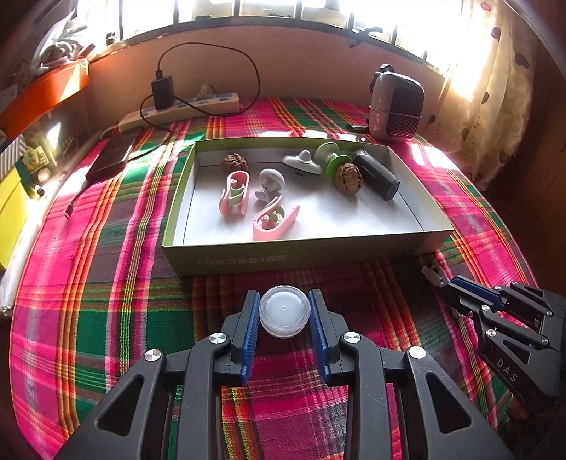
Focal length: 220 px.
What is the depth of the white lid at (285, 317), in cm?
11.6
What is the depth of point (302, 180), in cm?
22.9
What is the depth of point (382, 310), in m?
0.147
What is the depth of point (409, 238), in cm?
15.2
